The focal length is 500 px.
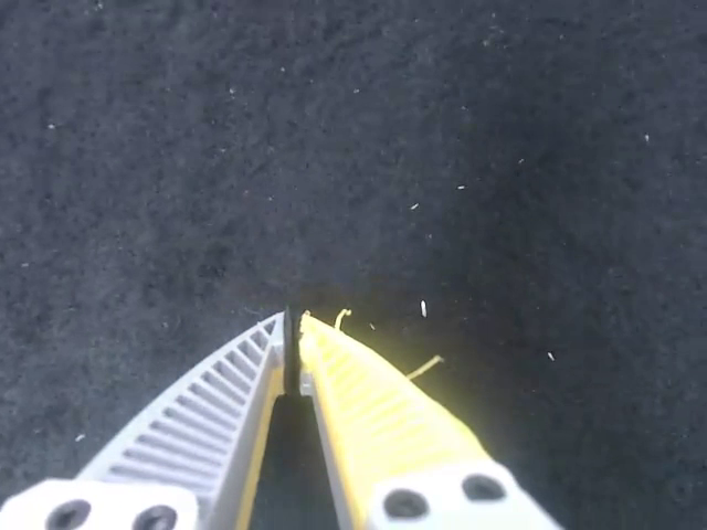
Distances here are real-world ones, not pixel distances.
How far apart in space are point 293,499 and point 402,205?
0.084 metres

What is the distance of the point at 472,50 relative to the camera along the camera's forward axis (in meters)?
0.150

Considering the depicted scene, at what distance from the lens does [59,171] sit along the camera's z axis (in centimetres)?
13.2

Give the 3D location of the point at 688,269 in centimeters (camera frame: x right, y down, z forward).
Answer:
(10.4, 0.3, 15.1)

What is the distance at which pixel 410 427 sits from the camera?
90 mm

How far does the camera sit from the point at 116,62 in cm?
13.6

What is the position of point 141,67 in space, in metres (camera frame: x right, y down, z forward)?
(-0.054, -0.052, 0.137)

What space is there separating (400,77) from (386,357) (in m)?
0.080

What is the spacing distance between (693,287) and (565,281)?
41 millimetres

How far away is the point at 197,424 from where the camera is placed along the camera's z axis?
91 millimetres

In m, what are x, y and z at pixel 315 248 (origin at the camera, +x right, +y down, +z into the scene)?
(-0.007, -0.003, 0.139)

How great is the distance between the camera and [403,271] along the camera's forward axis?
14.1 centimetres

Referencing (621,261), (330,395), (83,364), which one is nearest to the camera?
(330,395)

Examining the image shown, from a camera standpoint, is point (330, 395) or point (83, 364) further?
point (83, 364)

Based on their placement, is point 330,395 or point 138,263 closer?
point 330,395

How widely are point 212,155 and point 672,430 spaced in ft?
0.501

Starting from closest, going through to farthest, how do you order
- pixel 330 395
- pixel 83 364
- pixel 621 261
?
pixel 330 395 → pixel 83 364 → pixel 621 261

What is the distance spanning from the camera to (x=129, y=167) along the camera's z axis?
0.440ft

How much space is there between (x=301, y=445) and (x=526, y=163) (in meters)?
0.102

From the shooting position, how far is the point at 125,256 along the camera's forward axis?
0.434 feet

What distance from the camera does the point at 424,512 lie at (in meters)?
0.073

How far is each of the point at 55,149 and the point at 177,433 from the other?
86mm
